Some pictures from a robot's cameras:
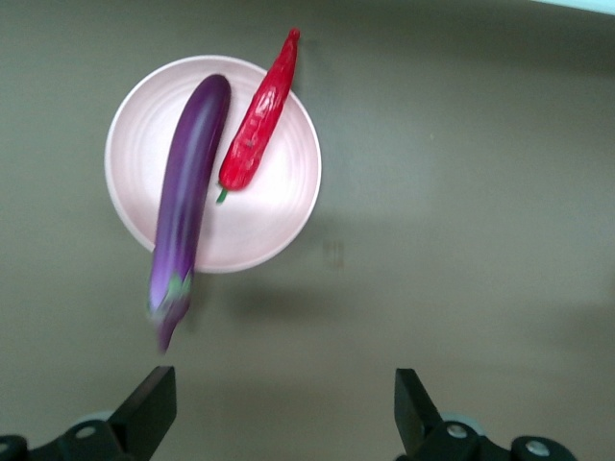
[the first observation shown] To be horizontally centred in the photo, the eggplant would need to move right.
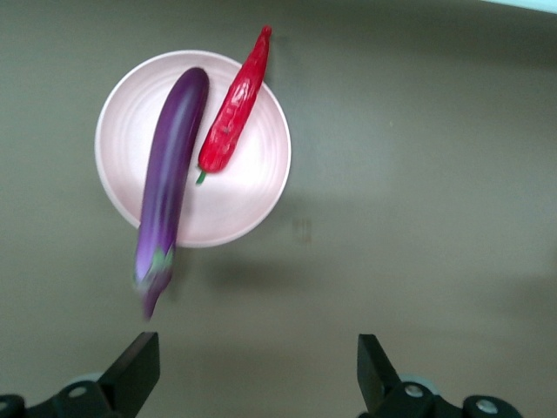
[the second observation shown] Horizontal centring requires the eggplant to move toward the right.
